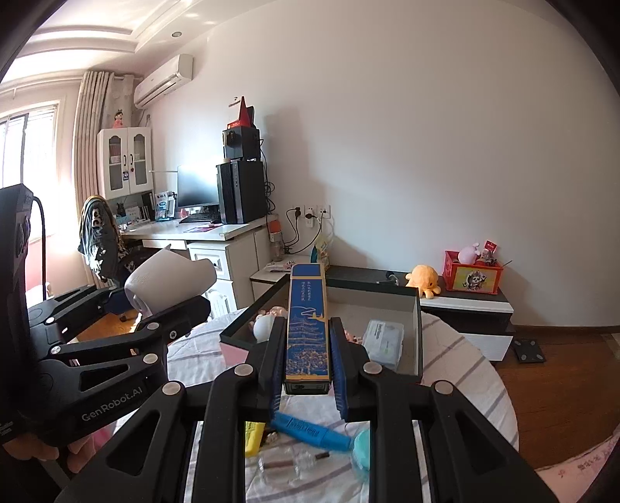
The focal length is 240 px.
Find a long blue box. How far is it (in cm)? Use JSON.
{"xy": [308, 328], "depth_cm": 10.2}
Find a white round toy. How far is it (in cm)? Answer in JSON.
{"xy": [262, 327], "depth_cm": 33.0}
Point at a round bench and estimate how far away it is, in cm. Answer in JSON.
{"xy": [477, 371], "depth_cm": 26.6}
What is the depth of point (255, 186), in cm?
140.1
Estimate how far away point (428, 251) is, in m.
1.320
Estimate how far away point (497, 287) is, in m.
1.007
